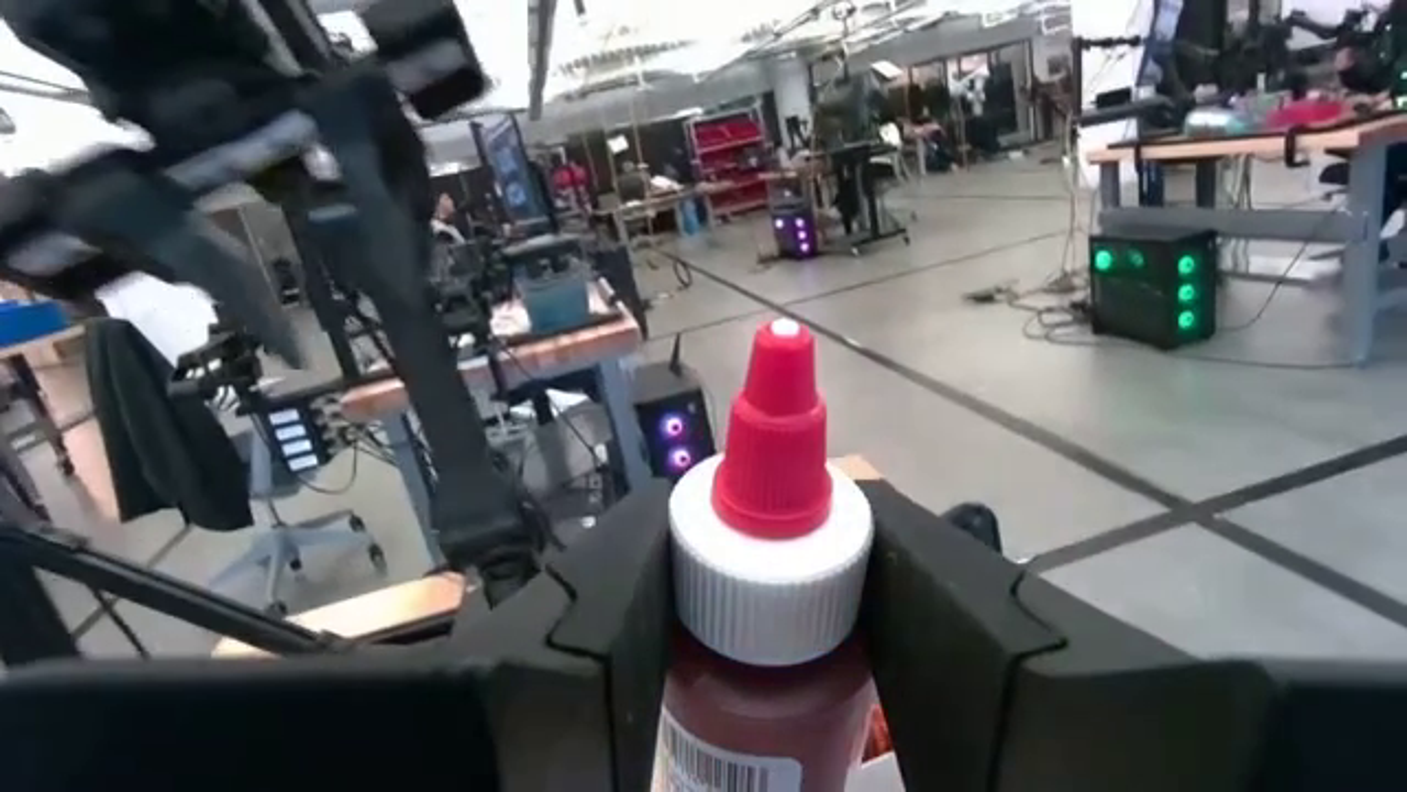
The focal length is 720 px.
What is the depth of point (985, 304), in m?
4.234
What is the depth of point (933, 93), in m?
6.434
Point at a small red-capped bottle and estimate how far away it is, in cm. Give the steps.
Location: (770, 691)
Edge pixels: (673, 552), (864, 562)
Apparent size = √((864 − 673)² + (562 − 552)²) = 191 px
Physical size ≈ 2.3 cm
Depth = focal length × physical size / apparent size = 720 × 2.3 / 191 = 8.7 cm
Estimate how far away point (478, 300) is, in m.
1.858
